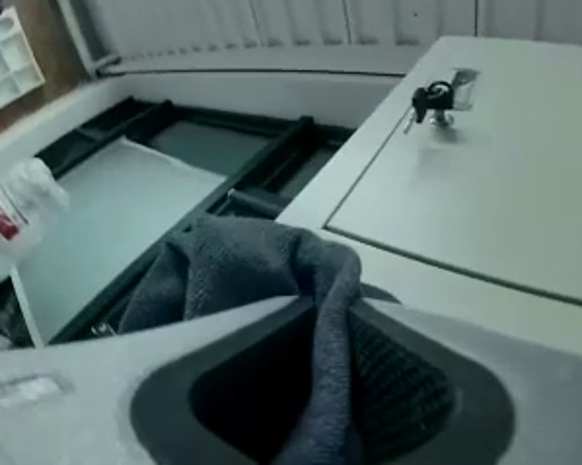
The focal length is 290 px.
Pixel (563, 12) is how far from the camera?
(A) 0.8 ft
(B) 1.6 ft
(C) 2.3 ft
(D) 1.1 ft
(C)
What is the depth separation between pixel (261, 113) and pixel (119, 127), the farther of the two?
(A) 1.6 ft
(B) 2.7 ft
(A)
Please identify which of pixel (250, 195) and pixel (94, 32) is nearest the camera.
(A) pixel (94, 32)
(B) pixel (250, 195)
(B)
Depth of pixel (396, 321) from the viewer?
(A) 0.3 ft
(B) 0.1 ft
(A)
How far off is pixel (117, 150) from whoever took this picture?
(A) 7.8 ft
(B) 4.1 ft
(A)
need distance pixel (396, 321) to pixel (250, 195)
(A) 8.7 ft
(B) 2.1 ft
(C) 4.3 ft
(C)
